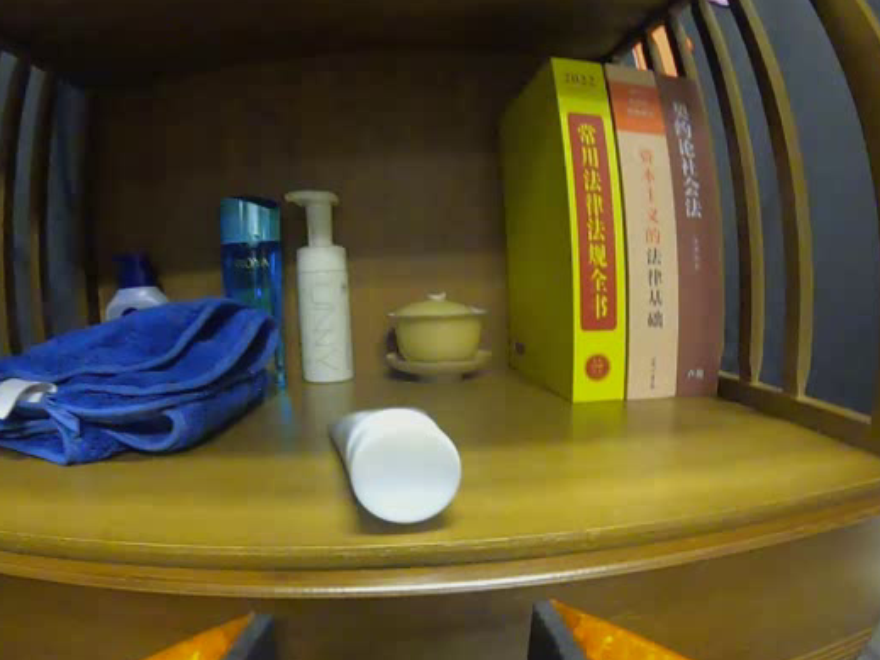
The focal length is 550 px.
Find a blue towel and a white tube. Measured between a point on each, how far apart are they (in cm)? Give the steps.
Blue towel: pixel (146, 377), depth ≈ 27.7 cm
White tube: pixel (394, 445), depth ≈ 17.2 cm
Gap across the image ≈ 13.9 cm
Depth gap = 27.7 - 17.2 = 10.5 cm
Total distance = √(gap across the image² + depth gap²) = √(13.9² + 10.5²) = 17.4 cm
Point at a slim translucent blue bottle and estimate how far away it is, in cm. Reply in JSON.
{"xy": [251, 258], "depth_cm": 44.0}
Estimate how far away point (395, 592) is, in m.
0.157
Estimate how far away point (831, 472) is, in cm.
18.5
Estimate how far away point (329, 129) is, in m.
0.456
